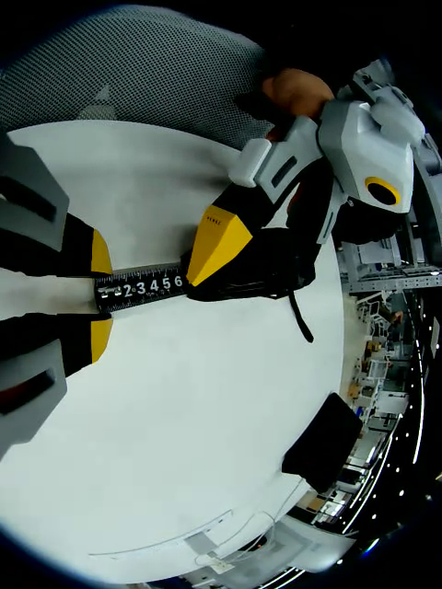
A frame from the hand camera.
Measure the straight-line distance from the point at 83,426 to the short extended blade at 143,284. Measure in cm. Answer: 12.1cm.
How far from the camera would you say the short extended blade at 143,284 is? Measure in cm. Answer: 12.6cm.
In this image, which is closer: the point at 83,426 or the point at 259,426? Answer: The point at 83,426.
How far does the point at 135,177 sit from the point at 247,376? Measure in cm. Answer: 22.1cm.
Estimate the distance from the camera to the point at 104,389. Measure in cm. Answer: 11.6cm.
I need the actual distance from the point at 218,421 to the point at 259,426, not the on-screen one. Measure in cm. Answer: 7.3cm.
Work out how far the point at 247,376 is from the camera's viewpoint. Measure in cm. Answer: 19.0cm.
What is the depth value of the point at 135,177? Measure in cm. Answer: 13.7cm.
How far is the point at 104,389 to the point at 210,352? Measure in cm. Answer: 9.6cm.
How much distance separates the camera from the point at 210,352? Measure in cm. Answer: 16.9cm.
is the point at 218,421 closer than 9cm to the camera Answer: No.
